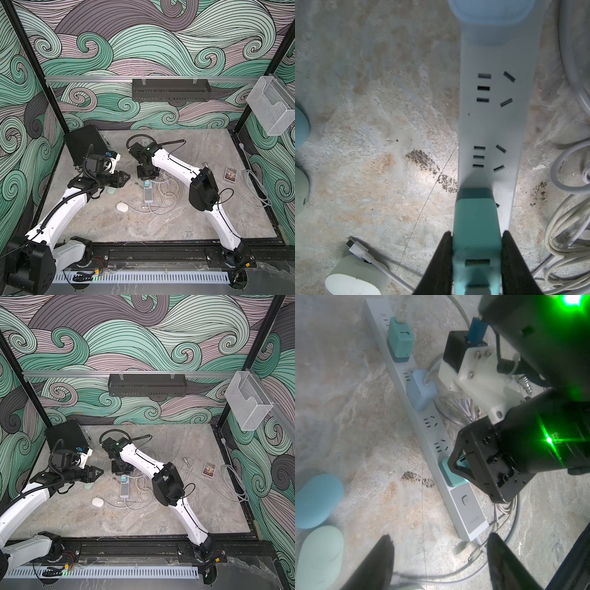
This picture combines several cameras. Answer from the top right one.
Identify whichever of the spot at pixel (x=550, y=164) and the spot at pixel (x=577, y=101) lies farther from the camera. The spot at pixel (x=550, y=164).
Tell me the distance from the viewpoint to the power strip at (x=492, y=122). No need to be exact. About 10 centimetres.
What's the camera's distance to the spot at pixel (x=431, y=15)? No need to be exact. About 11 centimetres.
What depth does the camera see the teal adapter at (x=475, y=216) at? No need to be exact. About 9 centimetres.
I'd like the distance from the camera to the spot at pixel (x=374, y=45). No need to be exact. About 13 centimetres.
What distance separates the teal adapter at (x=475, y=216) from the power strip at (x=492, y=122)? No need to be exact. About 5 centimetres.
